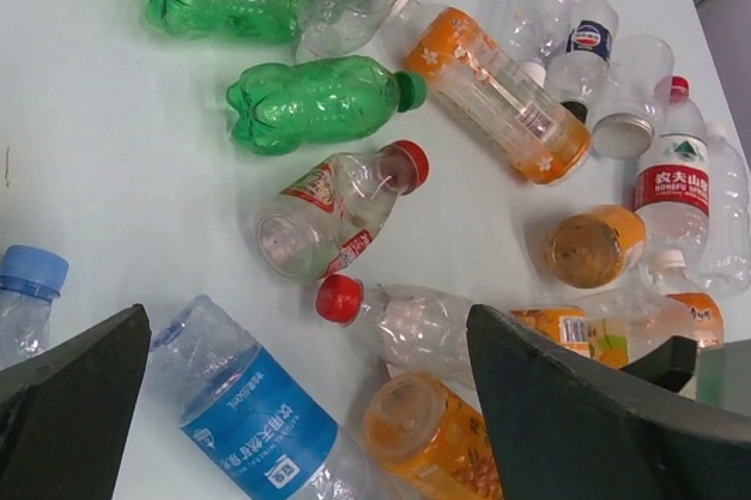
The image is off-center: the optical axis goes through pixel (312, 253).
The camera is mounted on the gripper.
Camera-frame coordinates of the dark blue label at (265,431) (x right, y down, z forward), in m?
[-0.024, 0.090, 0.280]
